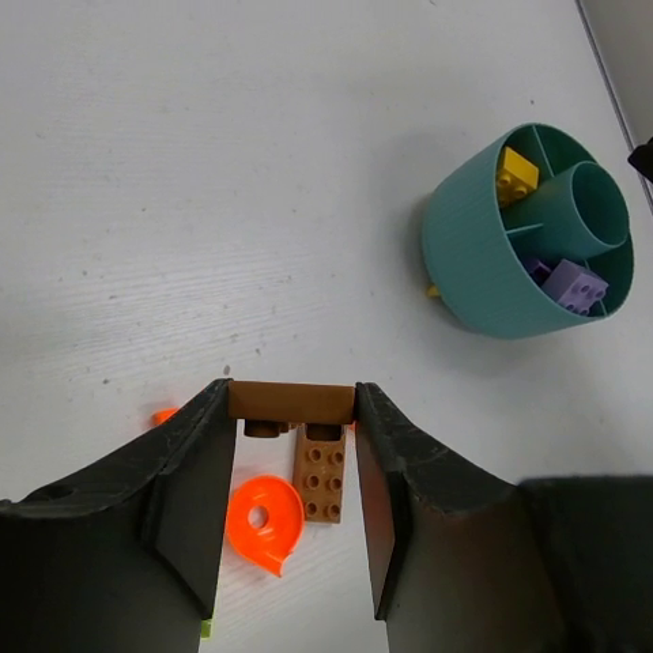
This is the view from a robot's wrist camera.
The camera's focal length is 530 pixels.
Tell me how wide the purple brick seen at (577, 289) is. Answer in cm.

3.5 cm

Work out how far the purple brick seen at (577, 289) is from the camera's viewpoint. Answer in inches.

13.6 in

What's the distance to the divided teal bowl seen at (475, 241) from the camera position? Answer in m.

0.357 m

